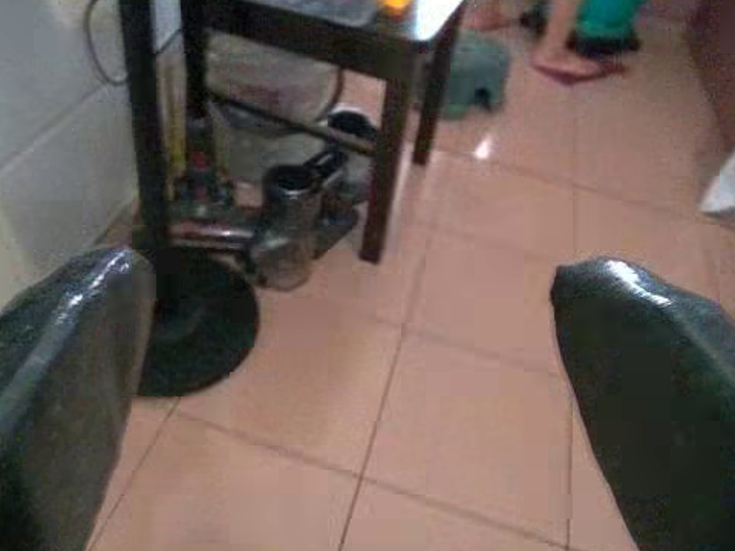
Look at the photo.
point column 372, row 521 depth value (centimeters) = 81.6
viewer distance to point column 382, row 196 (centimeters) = 101.4
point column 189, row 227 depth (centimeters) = 103.7
